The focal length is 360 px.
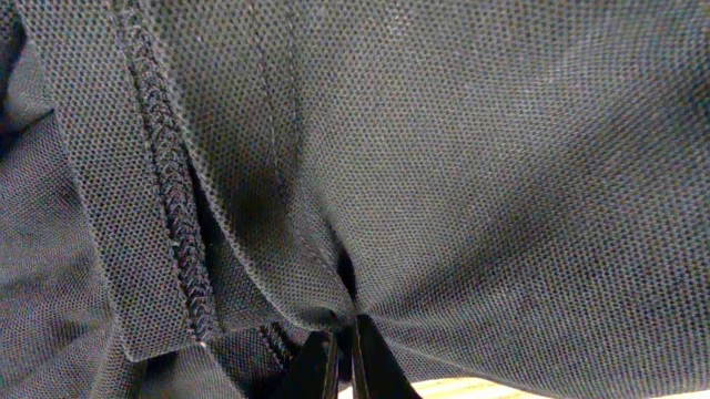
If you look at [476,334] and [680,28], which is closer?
[680,28]

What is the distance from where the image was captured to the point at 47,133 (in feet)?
0.231

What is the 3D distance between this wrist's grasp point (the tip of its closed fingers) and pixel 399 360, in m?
0.016

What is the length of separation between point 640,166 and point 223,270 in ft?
0.269

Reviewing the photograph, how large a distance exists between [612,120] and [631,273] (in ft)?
0.100

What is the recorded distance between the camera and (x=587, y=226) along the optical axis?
0.223 feet

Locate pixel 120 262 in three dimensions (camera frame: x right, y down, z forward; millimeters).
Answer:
(-43, 12, 67)

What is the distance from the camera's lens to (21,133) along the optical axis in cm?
7.2

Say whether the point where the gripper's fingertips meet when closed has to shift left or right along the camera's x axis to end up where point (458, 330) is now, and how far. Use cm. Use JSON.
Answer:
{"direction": "right", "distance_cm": 2.5}

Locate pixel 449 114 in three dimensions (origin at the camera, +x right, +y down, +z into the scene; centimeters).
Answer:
(1.7, -1.4, 6.2)

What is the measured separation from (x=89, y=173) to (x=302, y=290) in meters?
0.046

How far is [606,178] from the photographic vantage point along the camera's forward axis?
64 millimetres

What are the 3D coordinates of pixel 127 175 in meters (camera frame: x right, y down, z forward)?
(-0.039, -0.004, 0.062)

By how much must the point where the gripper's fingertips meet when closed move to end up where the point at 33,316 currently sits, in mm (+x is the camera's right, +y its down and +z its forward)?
(-85, -3, 0)

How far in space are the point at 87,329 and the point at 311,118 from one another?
0.280ft

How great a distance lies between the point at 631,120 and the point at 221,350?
9.7 cm

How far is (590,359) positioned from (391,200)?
5.4 centimetres

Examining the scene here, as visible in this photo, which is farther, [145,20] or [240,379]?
[240,379]

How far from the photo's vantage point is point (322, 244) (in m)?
0.079

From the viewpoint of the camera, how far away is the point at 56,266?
90 millimetres

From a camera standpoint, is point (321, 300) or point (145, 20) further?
point (321, 300)

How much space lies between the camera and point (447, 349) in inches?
3.35

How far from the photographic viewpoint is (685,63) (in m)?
0.056

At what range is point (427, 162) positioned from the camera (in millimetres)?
66
